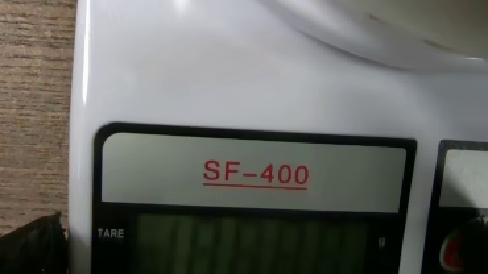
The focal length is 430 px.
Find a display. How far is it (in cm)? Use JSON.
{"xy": [249, 252], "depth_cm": 9.3}
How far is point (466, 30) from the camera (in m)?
0.093
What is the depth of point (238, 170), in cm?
9.0
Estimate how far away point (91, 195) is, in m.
0.089
